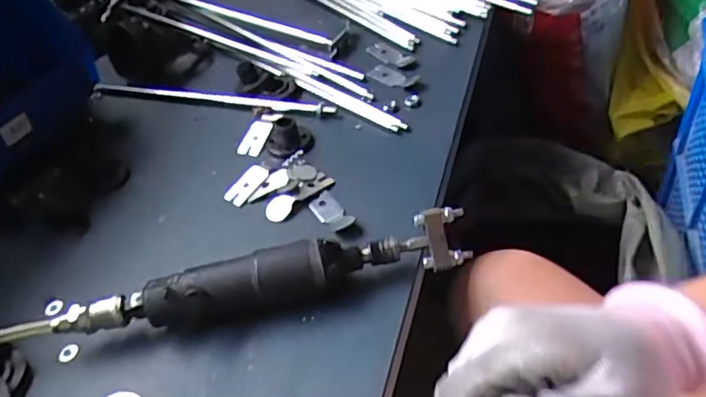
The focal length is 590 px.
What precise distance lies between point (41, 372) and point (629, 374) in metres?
0.38

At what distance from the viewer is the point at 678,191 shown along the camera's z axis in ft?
2.70

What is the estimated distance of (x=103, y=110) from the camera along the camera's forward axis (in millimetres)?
647

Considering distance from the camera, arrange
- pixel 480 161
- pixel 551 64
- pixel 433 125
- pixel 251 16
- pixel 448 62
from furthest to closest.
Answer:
pixel 551 64
pixel 480 161
pixel 251 16
pixel 448 62
pixel 433 125

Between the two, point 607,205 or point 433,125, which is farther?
point 607,205

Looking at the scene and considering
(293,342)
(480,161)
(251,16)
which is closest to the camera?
(293,342)

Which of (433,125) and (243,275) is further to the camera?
(433,125)

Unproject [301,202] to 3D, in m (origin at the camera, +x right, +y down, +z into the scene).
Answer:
(-0.043, 0.004, 0.491)

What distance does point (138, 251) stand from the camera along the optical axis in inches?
19.62

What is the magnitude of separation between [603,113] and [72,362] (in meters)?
0.86

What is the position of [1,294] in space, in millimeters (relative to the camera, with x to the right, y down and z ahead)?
(-289, 79, 484)

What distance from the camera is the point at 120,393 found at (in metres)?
0.38

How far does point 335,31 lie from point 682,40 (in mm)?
547

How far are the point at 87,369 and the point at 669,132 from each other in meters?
0.93

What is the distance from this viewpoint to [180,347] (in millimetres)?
406

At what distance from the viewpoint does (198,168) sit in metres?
0.55

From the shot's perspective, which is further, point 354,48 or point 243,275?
point 354,48

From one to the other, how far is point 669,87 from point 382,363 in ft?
2.54

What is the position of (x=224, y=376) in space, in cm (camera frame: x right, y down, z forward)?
(-8.5, 11.7, 38.7)

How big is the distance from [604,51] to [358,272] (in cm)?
67.2

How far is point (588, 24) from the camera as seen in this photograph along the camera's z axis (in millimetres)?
857

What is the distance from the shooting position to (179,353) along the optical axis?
403 mm

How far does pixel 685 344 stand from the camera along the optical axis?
25.0 cm
